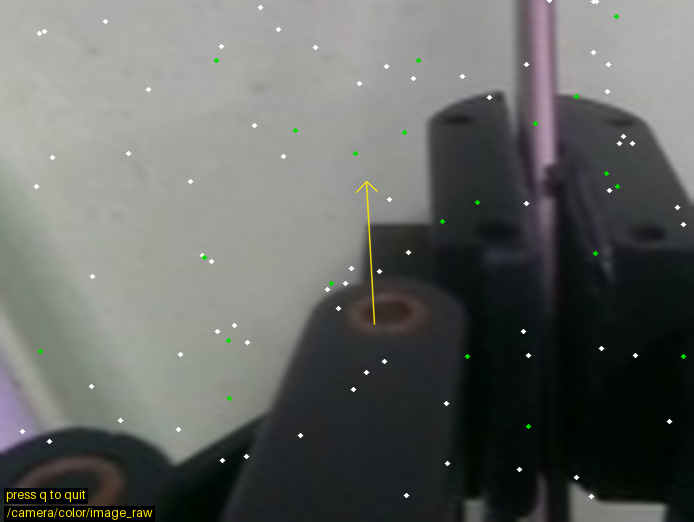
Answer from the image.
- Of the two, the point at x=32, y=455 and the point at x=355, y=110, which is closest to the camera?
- The point at x=32, y=455
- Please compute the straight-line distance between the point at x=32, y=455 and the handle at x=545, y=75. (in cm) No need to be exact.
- 6 centimetres
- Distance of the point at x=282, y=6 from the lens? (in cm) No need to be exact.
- 12 centimetres
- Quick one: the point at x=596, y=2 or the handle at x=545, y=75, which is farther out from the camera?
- The point at x=596, y=2
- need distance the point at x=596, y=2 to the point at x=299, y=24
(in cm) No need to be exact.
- 4 centimetres
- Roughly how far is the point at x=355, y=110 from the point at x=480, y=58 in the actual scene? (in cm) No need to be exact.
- 2 centimetres
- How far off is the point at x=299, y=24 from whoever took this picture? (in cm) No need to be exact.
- 12 centimetres
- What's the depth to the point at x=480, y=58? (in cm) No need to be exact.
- 12 centimetres
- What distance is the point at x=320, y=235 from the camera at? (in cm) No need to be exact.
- 12 centimetres
